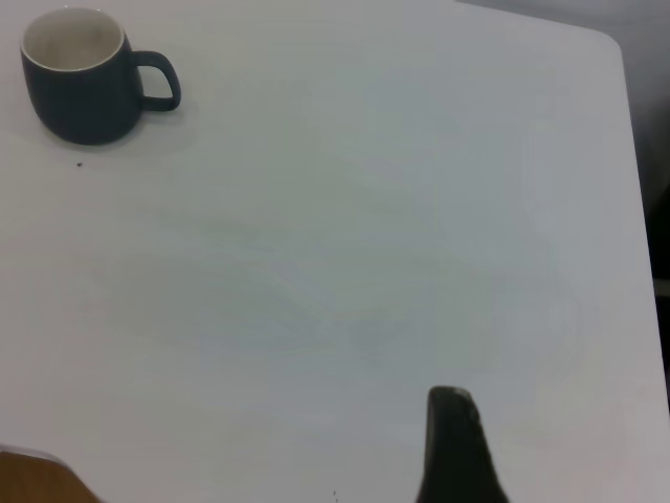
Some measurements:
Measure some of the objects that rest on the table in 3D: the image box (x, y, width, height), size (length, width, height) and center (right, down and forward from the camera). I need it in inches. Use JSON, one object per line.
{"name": "dark blue mug", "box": [21, 7, 160, 138], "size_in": [4.6, 3.0, 3.5], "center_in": [-7.9, -5.6, 21.9]}

